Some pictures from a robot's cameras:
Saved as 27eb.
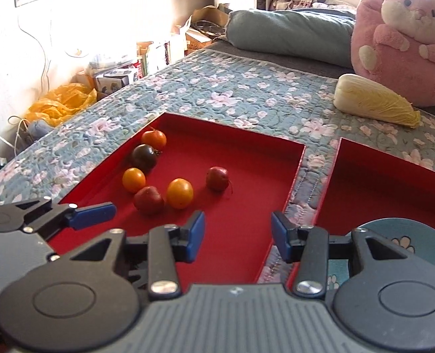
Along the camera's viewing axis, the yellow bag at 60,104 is 103 centimetres out.
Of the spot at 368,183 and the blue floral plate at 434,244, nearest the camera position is the blue floral plate at 434,244.
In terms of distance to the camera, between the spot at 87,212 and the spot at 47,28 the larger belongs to the spot at 47,28.
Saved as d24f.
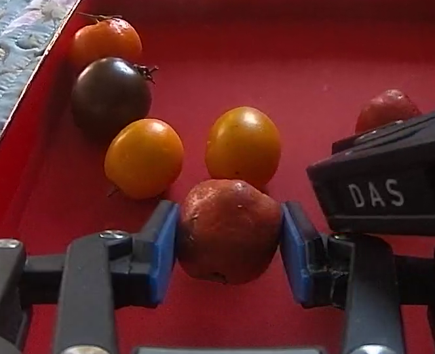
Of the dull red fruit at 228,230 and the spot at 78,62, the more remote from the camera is the spot at 78,62.
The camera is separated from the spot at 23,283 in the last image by 9 centimetres.
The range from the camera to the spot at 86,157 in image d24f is 23 centimetres.
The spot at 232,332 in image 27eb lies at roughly 4 centimetres from the camera.
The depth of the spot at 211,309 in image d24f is 18 centimetres.
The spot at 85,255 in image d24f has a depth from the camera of 10 centimetres.
